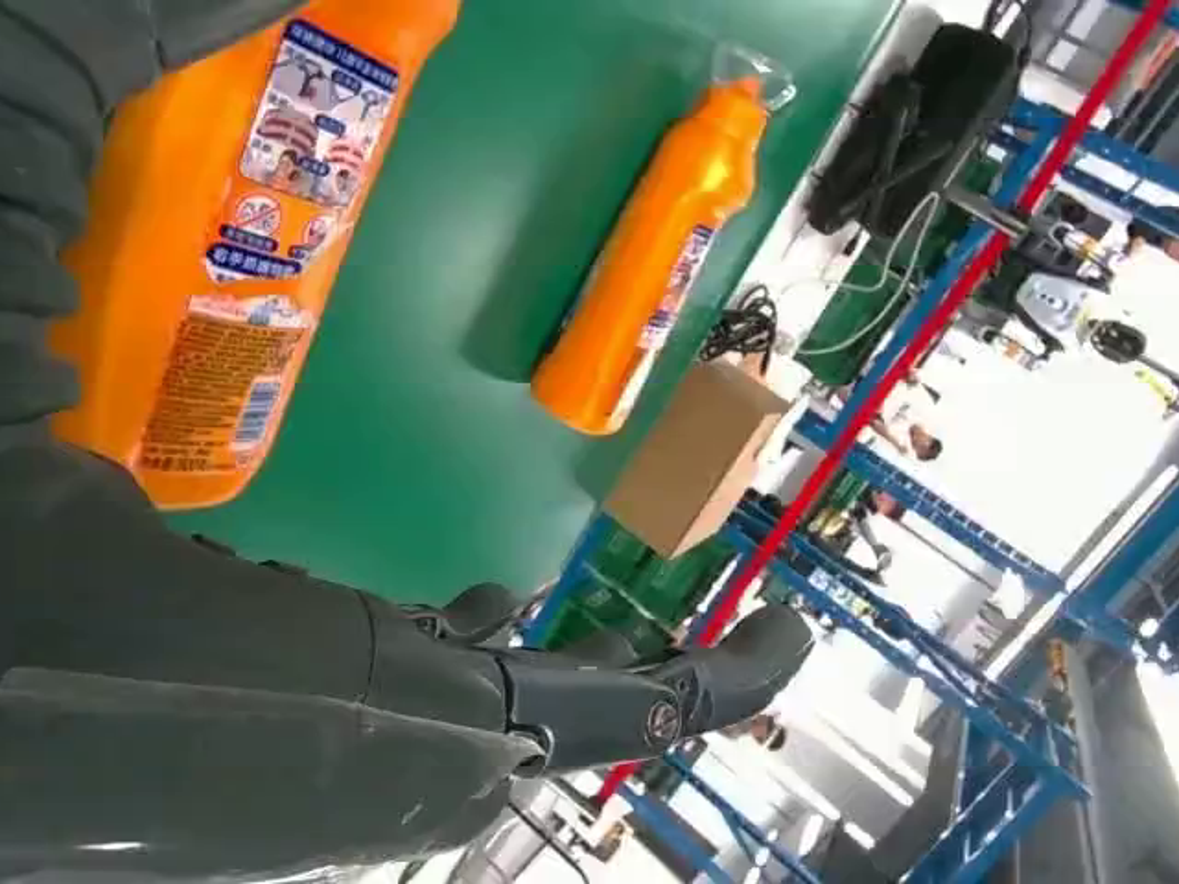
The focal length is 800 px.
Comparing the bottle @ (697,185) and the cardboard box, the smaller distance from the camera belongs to the bottle.
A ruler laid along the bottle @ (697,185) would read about 291 mm.
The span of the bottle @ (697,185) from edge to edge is 69 mm.
